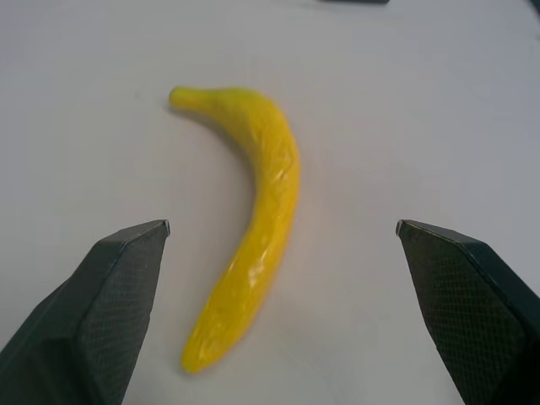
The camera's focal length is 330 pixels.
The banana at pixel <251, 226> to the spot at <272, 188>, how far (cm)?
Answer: 2.2 cm
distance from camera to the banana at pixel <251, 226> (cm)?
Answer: 16.8 cm
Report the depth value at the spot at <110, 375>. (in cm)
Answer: 6.3 cm
